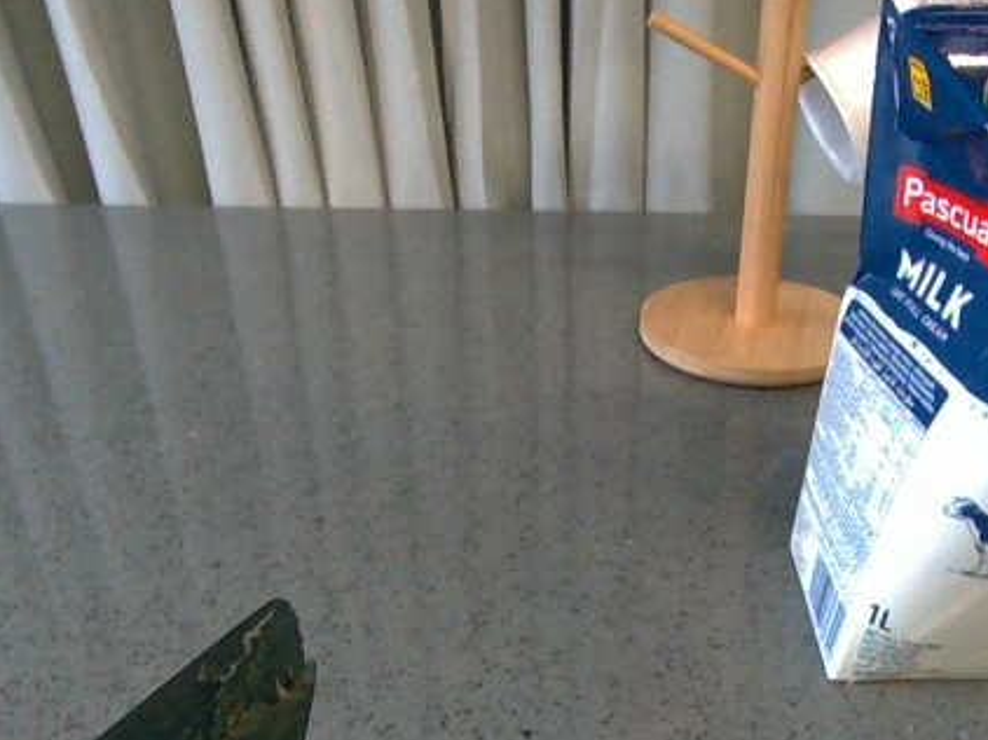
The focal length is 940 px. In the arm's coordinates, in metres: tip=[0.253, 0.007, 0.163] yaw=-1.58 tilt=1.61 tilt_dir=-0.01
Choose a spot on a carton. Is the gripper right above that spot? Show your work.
Carton: at (982, 333)
Where the gripper would land: below the picture
Error right in the picture: about 0.092 m
Error up in the picture: about 0.144 m
Picture right, in the arm's axes = (cos(yaw), sin(yaw)) = (cos(-1.58), sin(-1.58)) = (-0.009, -1.000)
Picture up, in the arm's axes = (-sin(yaw), cos(yaw)) = (1.000, -0.009)
Move = error right * picture right + error up * picture up = 0.092 * (-0.009, -1.000) + 0.144 * (1.000, -0.009) = (0.143, -0.093) m
Goal = tip + move = (0.253, 0.007) + (0.143, -0.093) = (0.396, -0.086) m
Distance to move = sqrt(0.143^2 + (-0.093)^2) = 0.171 m
Lined up (within 0.02 m)? 0.171 >= 0.02, so no
